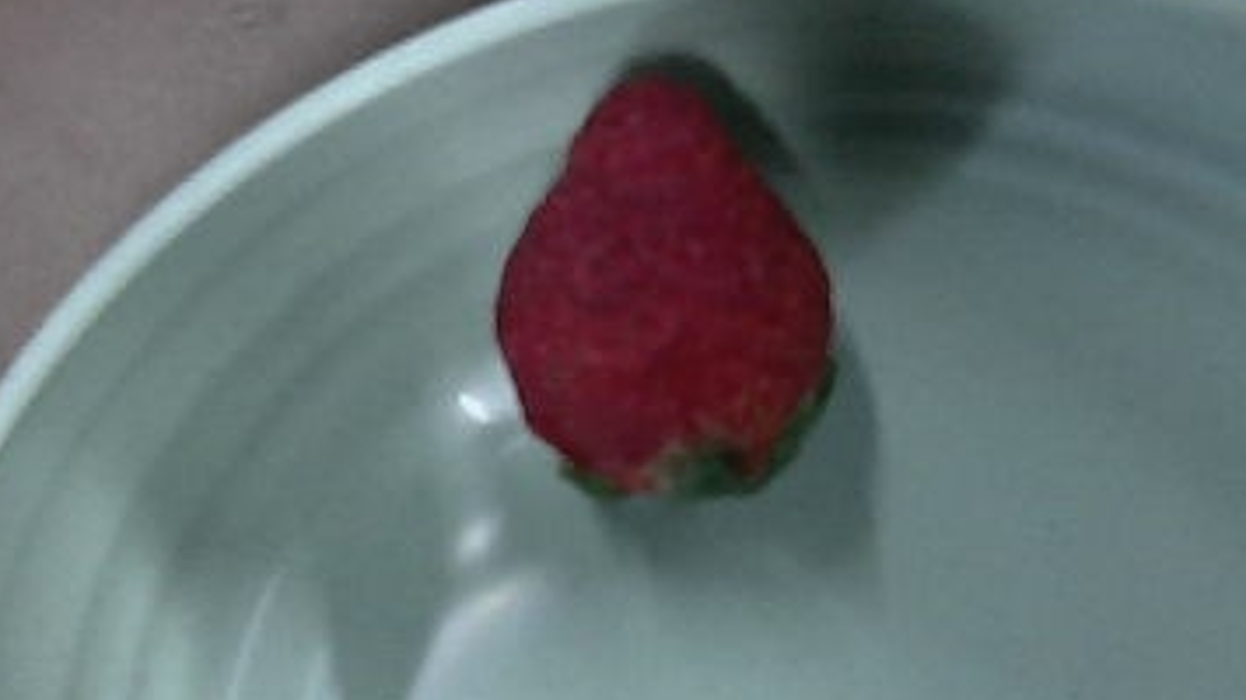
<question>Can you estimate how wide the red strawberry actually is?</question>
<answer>1.2 inches</answer>
